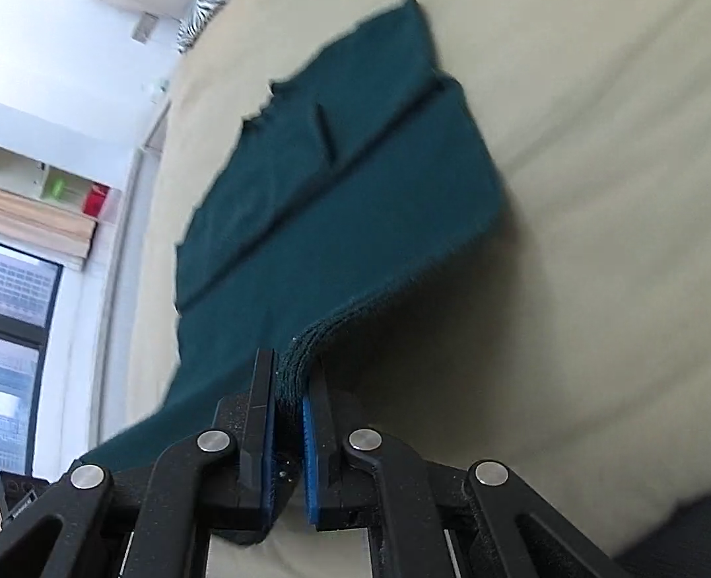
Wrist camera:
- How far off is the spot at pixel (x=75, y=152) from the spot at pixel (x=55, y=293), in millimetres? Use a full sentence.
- The vector from the spot at pixel (x=55, y=293) to the spot at pixel (x=75, y=152) has a length of 964 mm.
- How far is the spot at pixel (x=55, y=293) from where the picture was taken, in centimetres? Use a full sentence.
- Seen from the camera, the spot at pixel (x=55, y=293) lies at a depth of 215 cm.
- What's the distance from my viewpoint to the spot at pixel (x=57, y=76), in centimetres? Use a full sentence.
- The estimated depth of the spot at pixel (x=57, y=76) from the camera is 166 cm.
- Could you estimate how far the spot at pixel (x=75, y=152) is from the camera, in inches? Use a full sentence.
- Measured from the camera, the spot at pixel (x=75, y=152) is 72 in away.
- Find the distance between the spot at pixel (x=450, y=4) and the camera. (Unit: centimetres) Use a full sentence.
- The spot at pixel (x=450, y=4) has a depth from the camera of 35 cm.
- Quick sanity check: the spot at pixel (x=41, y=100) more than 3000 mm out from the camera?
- no
